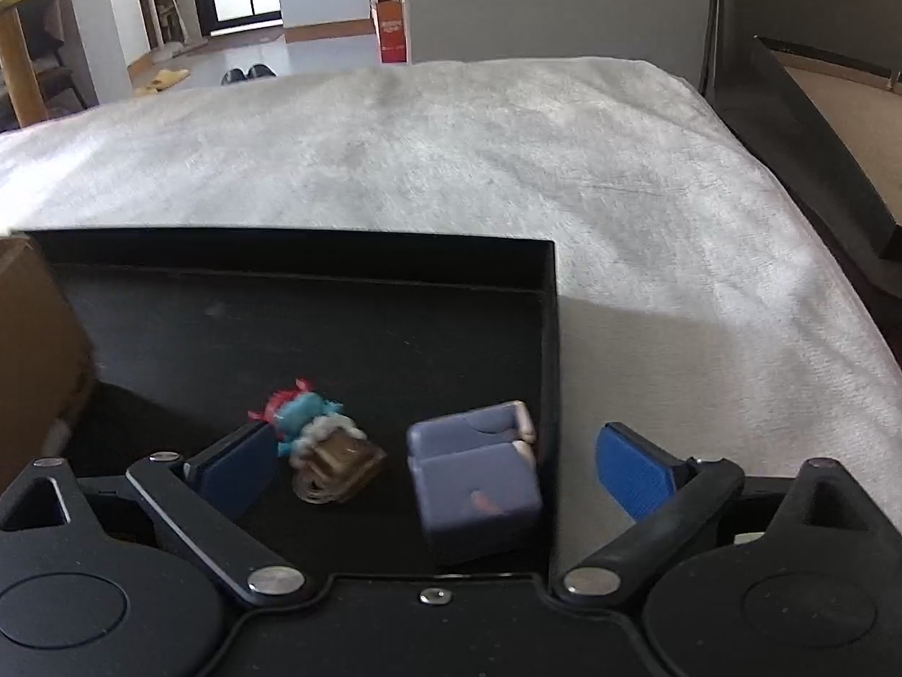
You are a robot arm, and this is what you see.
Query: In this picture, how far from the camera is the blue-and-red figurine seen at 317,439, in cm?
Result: It's 20.5 cm away.
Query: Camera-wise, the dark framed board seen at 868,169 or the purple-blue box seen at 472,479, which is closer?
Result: The purple-blue box is closer.
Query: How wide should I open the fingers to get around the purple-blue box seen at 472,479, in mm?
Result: About 41 mm.
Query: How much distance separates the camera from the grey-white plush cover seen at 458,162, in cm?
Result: 42.6 cm from the camera.
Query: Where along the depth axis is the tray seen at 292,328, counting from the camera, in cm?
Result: 28.0 cm.
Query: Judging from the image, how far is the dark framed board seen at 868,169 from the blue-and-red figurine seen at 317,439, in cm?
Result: It's about 47.7 cm.
